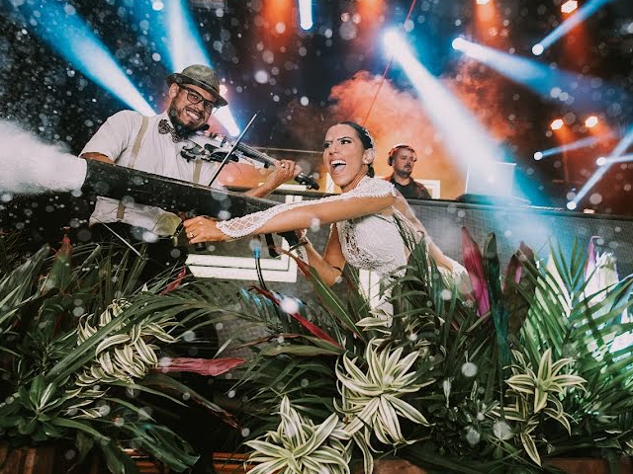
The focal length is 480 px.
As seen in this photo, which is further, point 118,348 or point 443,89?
point 443,89

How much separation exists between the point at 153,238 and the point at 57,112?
2.86 metres

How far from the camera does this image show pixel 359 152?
1870 millimetres

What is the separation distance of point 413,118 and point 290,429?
301 inches

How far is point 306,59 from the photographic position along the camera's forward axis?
7.17 m

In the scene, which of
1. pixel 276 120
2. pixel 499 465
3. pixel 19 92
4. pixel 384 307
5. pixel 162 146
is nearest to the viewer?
pixel 499 465

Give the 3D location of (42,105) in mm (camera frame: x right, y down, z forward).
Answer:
(-2179, -1063, 4063)

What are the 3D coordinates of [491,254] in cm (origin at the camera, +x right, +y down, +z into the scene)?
(27, 3, 72)

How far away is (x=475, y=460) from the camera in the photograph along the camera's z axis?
2.28 ft

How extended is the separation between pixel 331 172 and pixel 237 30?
5746 millimetres

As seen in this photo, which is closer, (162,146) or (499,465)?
(499,465)

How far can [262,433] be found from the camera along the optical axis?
0.81 metres

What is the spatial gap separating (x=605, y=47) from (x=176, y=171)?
633 centimetres

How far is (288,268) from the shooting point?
2.55 m

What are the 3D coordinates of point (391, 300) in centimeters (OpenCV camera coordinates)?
(12, 10, 76)

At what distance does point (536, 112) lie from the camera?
7721 millimetres

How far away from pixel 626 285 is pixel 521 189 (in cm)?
779

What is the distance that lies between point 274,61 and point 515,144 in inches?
165

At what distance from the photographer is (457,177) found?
307 inches

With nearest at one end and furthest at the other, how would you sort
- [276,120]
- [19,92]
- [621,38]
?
1. [19,92]
2. [621,38]
3. [276,120]

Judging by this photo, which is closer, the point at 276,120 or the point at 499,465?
the point at 499,465

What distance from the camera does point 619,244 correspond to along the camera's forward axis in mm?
2757

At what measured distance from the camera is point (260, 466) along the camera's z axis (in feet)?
2.18
